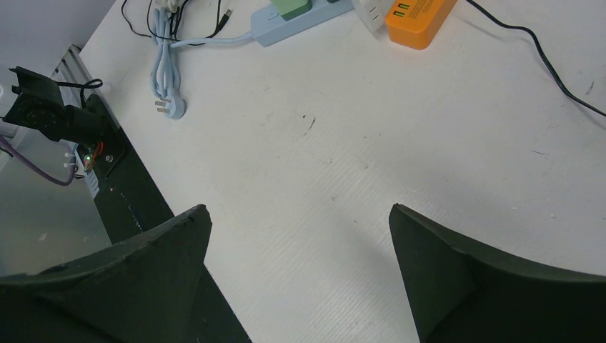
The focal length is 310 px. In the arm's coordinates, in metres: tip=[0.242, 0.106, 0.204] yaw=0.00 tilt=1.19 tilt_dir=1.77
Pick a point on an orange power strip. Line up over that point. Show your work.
Orange power strip: pixel (415, 18)
Going straight down, the gripper lands at: (382, 234)
Gap right in the picture ≈ 0.055 m
Gap up in the picture ≈ 0.211 m
Picture right, in the arm's axes = (cos(yaw), sin(yaw)) = (cos(0.00), sin(0.00)) = (1.000, 0.000)
Picture up, in the arm's axes = (-sin(yaw), cos(yaw)) = (0.000, 1.000)
Move = gap right × picture right + gap up × picture up = 0.055 × (1.000, 0.000) + 0.211 × (0.000, 1.000) = (0.055, 0.211) m
New position = tip + move = (0.242, 0.106) + (0.055, 0.211) = (0.297, 0.317) m
Length of the move = √(0.055² + 0.211²) = 0.218 m
Lined up before moving (within 0.02 m)? 0.218 ≥ 0.02, so no
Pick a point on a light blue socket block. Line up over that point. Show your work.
Light blue socket block: pixel (272, 28)
Going straight down, the gripper lands at: (382, 234)
Gap right in the picture ≈ -0.119 m
Gap up in the picture ≈ 0.268 m
Picture right, in the arm's axes = (cos(yaw), sin(yaw)) = (cos(0.00), sin(0.00)) = (1.000, 0.000)
Picture up, in the arm's axes = (-sin(yaw), cos(yaw)) = (0.000, 1.000)
Move = gap right × picture right + gap up × picture up = -0.119 × (1.000, 0.000) + 0.268 × (0.000, 1.000) = (-0.119, 0.268) m
New position = tip + move = (0.242, 0.106) + (-0.119, 0.268) = (0.123, 0.374) m
Length of the move = √((-0.119)² + 0.268²) = 0.293 m
Lined up before moving (within 0.02 m)? 0.293 ≥ 0.02, so no
